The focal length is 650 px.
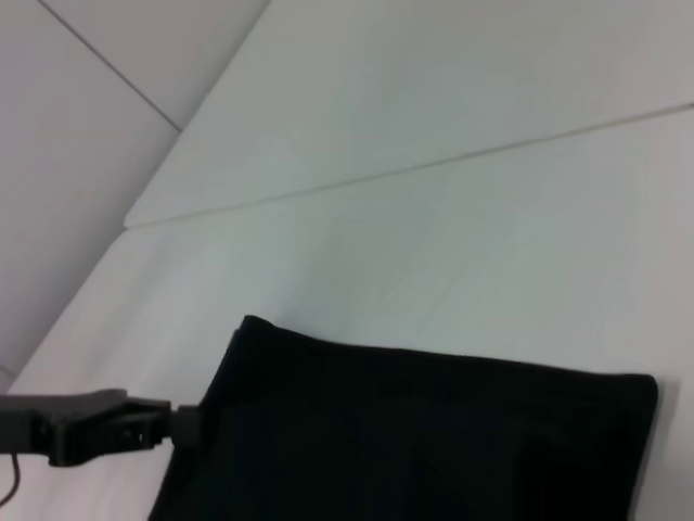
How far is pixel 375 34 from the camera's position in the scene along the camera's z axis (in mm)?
693

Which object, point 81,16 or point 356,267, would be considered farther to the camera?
point 81,16

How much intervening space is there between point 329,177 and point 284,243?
7.2 cm

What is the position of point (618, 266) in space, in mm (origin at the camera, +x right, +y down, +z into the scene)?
(128, 2, 318)

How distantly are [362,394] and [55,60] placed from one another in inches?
26.14

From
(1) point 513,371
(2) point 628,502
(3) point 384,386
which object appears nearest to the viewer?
(2) point 628,502

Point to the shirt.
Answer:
[412, 435]

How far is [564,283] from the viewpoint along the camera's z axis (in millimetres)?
332

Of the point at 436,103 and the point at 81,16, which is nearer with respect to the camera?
the point at 436,103

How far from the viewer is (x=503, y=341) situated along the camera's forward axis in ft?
1.096

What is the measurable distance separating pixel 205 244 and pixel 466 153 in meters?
0.298

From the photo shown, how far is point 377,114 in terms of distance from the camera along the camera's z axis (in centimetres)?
58.0

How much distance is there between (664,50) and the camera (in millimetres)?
392

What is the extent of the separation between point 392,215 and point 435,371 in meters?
0.152

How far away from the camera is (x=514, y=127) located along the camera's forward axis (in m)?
0.440

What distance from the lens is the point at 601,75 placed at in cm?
41.6

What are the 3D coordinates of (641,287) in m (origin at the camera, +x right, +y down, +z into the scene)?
(0.132, 0.011, 0.303)

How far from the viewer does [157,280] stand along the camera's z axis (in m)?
0.665
